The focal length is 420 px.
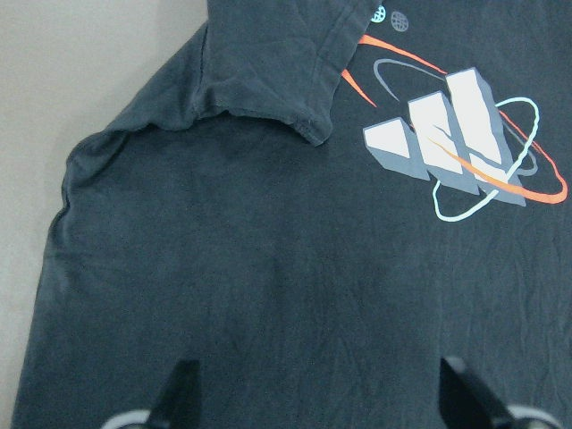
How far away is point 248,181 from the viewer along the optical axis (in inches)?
10.74

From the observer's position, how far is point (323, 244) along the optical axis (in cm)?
28.5

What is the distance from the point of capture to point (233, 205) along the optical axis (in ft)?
0.873

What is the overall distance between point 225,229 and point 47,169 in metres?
0.105

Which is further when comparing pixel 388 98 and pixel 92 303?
pixel 388 98

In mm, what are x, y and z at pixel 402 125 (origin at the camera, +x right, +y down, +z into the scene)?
(92, -72, 330)

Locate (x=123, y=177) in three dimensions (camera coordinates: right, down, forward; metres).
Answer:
(-0.095, -0.023, 0.244)

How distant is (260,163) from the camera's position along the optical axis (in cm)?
27.9

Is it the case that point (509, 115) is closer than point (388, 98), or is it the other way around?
point (388, 98)

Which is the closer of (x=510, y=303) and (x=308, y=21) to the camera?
(x=308, y=21)

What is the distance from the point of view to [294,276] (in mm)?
272

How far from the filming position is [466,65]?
0.360 meters

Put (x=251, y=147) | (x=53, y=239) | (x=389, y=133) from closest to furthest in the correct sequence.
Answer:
(x=53, y=239) → (x=251, y=147) → (x=389, y=133)

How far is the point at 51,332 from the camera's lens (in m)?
0.216

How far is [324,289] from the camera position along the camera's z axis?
27.8cm

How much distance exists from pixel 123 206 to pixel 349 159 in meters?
0.159

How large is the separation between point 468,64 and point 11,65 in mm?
343

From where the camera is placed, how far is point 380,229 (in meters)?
0.304

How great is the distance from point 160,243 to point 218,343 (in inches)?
2.69

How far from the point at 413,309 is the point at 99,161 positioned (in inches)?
9.10

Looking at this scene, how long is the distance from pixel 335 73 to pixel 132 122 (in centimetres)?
15.4

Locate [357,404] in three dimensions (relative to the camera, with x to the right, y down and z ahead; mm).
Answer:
(47, 123, 272)

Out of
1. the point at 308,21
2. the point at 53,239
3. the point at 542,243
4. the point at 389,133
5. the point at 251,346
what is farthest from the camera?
the point at 542,243
